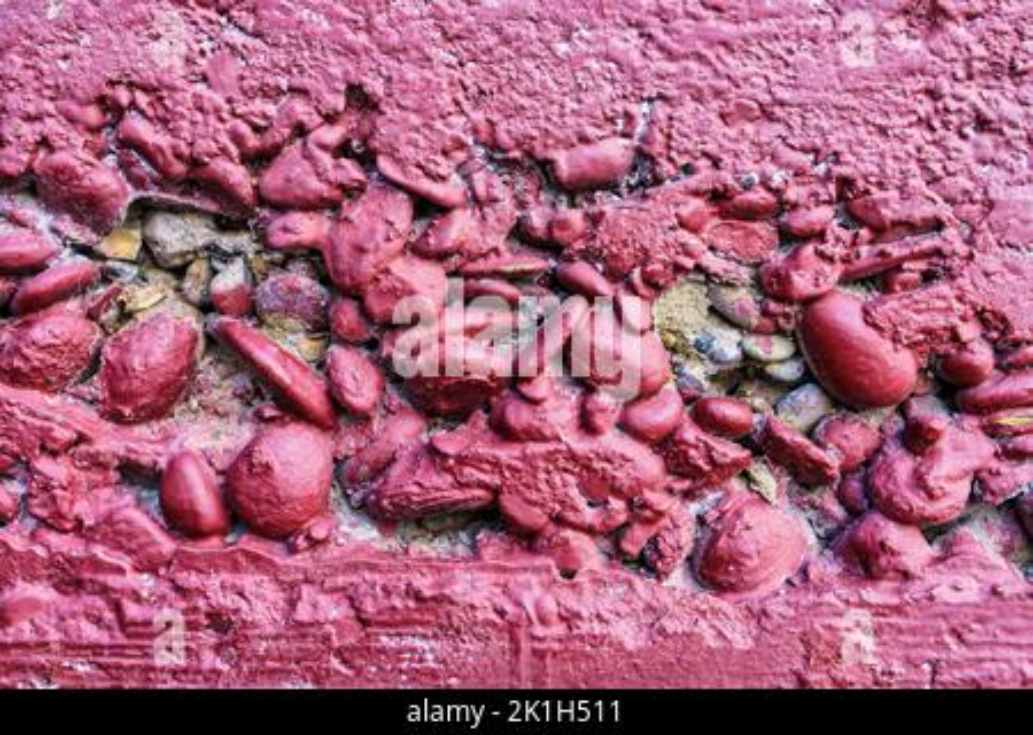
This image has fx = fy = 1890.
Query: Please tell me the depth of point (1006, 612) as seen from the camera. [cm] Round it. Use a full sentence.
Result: In this image, the depth of point (1006, 612) is roughly 50cm.
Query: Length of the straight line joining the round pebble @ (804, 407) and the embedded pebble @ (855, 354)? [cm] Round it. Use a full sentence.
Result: The estimated distance from the embedded pebble @ (855, 354) to the round pebble @ (804, 407) is 2cm.
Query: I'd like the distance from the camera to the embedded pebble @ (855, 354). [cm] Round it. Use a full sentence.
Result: The embedded pebble @ (855, 354) lies at roughly 50cm from the camera.
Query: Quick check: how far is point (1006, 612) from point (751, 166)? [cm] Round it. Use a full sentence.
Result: The real-world distance between point (1006, 612) and point (751, 166) is approximately 14cm.
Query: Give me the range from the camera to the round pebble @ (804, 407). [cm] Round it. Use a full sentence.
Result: In camera coordinates, the round pebble @ (804, 407) has a depth of 51cm.
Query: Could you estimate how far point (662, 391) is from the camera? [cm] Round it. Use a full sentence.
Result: Point (662, 391) appears at a camera distance of 51cm.
